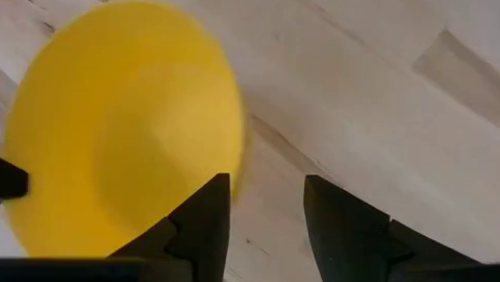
- relative position of the yellow bowl located at x=125, y=126 wrt fingertips in gripper coords
Tell me briefly.
- 6.8 cm left, 0.3 cm up and 6.3 cm forward in the gripper frame.
